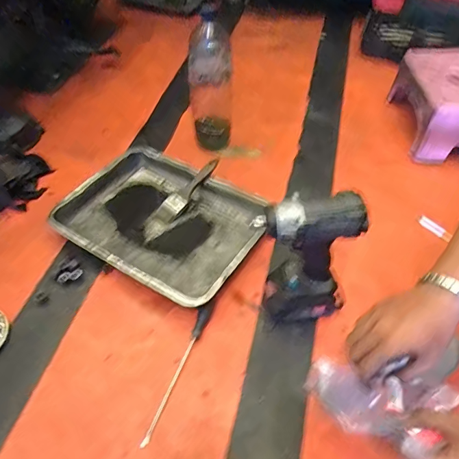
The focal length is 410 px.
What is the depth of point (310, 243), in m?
0.594
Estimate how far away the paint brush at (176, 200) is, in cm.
86.6
